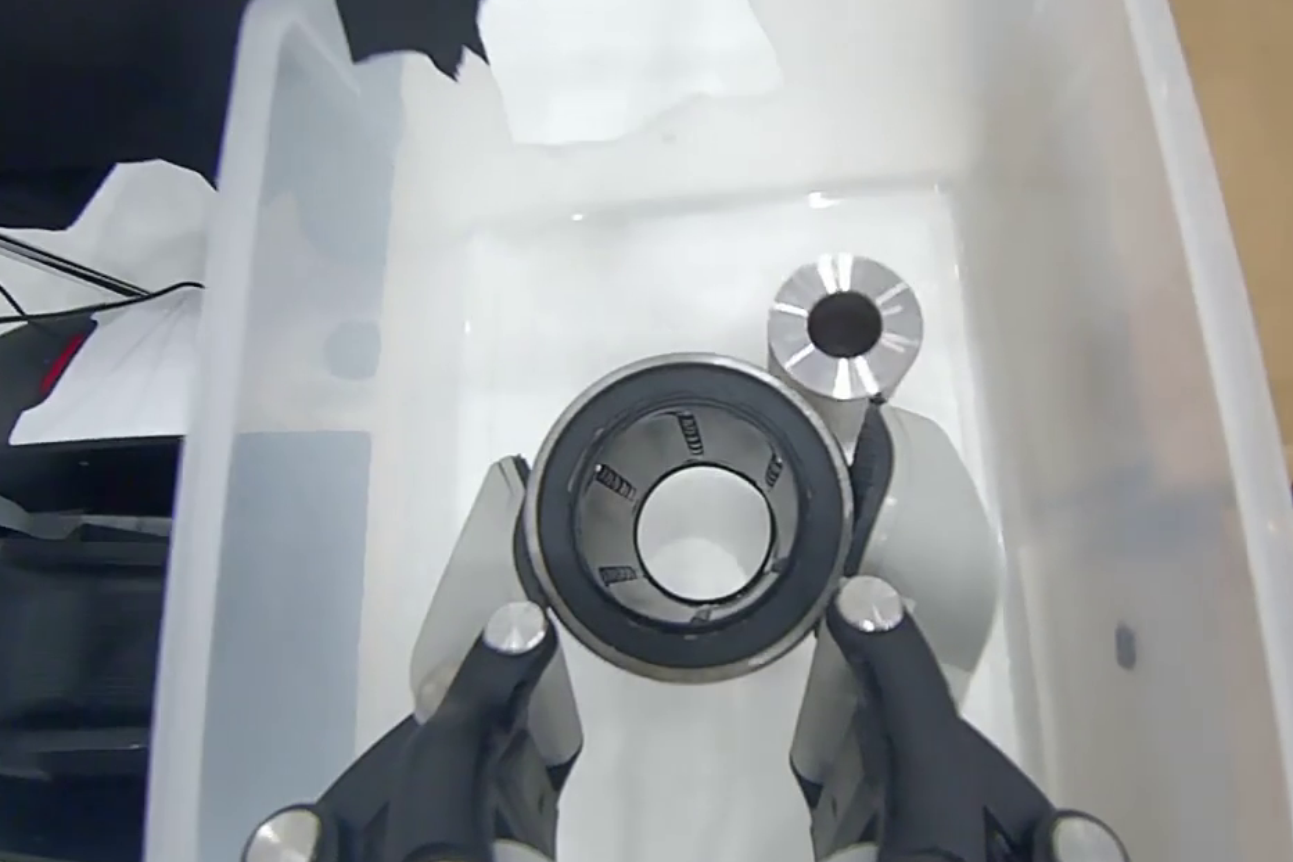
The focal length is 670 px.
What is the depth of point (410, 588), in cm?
21.2
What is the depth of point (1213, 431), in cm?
10.6
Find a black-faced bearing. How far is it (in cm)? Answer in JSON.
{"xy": [557, 534], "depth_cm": 10.4}
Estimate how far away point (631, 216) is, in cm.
23.2
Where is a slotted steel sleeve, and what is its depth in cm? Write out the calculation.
Pixel: (843, 344)
Edges: (774, 298), (899, 383)
Size in the image = √((899 − 774)² + (383 − 298)²) = 151 px
Real size ≈ 3.7 cm
Depth = focal length × real size ÷ size in the image = 670 × 3.7 ÷ 151 = 16.4 cm
